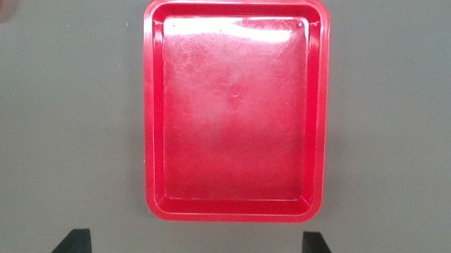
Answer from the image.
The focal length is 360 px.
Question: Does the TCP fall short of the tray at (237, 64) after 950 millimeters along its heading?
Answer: No

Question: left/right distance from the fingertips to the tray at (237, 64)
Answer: Right by 34 millimeters

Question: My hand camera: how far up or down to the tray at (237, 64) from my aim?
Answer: Up by 84 millimeters

